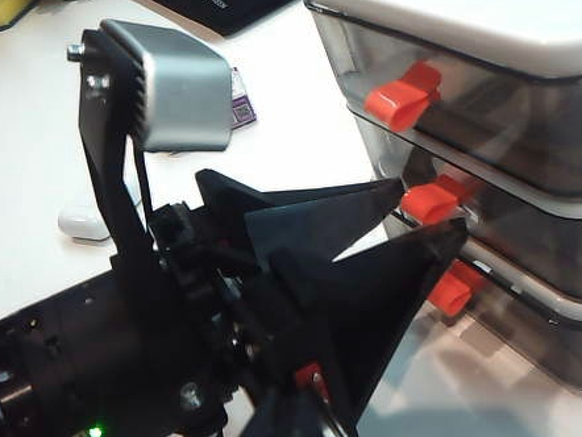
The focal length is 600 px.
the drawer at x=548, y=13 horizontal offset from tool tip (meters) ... 0.06 right
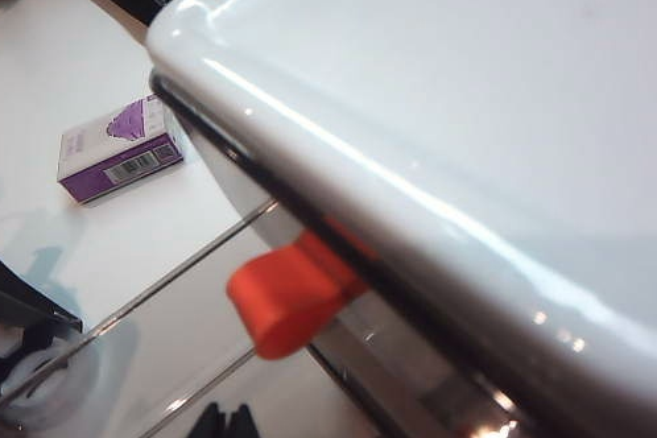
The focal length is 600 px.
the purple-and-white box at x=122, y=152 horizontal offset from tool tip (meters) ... 0.10 left
